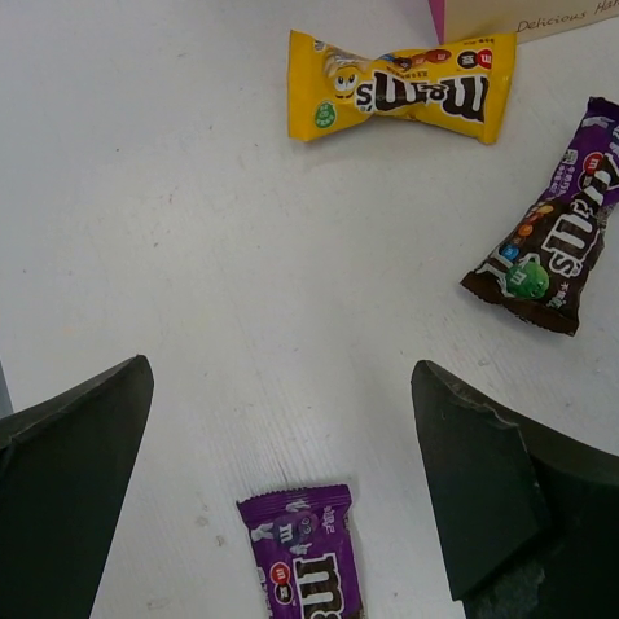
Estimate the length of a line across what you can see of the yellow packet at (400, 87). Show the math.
Actual span ~ 13.1 cm
Edges: (288, 86), (509, 88)
Span in pixels = sqrt((509 - 288)**2 + (88 - 86)**2) = 221 px
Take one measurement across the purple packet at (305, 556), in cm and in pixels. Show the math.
Actual span ~ 5.2 cm
Edges: (256, 562), (353, 551)
Span in pixels = sqrt((353 - 256)**2 + (562 - 551)**2) = 98 px
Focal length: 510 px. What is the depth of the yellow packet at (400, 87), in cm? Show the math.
Distance = focal length * actual span / span in pixels = 510 * 13.1 / 221 = 30.2 cm
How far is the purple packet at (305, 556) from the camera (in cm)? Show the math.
Distance = focal length * actual span / span in pixels = 510 * 5.2 / 98 = 27.1 cm
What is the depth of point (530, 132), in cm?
30.0
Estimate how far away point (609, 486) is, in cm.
5.9
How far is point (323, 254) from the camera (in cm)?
31.3
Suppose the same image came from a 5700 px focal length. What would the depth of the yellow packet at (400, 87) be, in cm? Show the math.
Distance = focal length * actual span / span in pixels = 5700 * 13.1 / 221 = 337.9 cm
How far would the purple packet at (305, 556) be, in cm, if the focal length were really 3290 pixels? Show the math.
Distance = focal length * actual span / span in pixels = 3290 * 5.2 / 98 = 174.6 cm
